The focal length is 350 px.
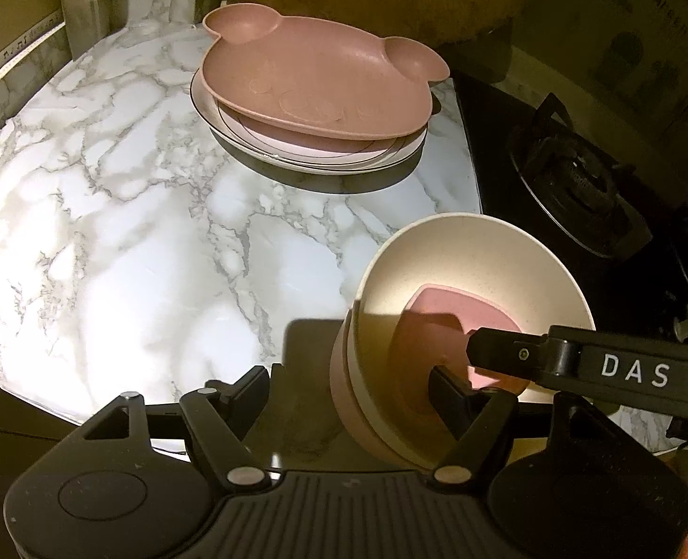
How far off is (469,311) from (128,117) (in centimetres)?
30.8

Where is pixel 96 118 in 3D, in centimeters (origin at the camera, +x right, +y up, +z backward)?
(-22.4, 14.6, -23.5)

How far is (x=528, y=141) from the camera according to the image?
0.361 m

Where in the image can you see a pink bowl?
[342, 389]

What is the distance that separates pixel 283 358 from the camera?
0.628 feet

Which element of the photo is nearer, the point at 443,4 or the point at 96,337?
the point at 96,337

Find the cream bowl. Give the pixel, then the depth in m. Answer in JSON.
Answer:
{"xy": [477, 266], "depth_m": 0.161}

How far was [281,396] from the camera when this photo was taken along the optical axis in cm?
18.2

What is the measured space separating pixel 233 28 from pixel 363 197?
21.3 cm

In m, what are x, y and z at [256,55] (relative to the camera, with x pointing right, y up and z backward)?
(-0.080, 0.203, -0.265)

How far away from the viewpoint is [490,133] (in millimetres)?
354

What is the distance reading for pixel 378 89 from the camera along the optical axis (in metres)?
0.285

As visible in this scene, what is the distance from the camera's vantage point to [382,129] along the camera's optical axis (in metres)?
0.261

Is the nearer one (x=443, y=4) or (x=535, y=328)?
(x=535, y=328)

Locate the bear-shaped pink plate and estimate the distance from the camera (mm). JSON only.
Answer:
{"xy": [316, 87], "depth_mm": 275}

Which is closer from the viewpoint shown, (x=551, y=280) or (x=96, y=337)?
(x=551, y=280)

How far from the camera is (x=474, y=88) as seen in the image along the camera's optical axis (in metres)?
0.405

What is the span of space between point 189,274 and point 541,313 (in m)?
0.194

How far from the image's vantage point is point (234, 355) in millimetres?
185

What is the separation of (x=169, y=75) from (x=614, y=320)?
0.509 meters
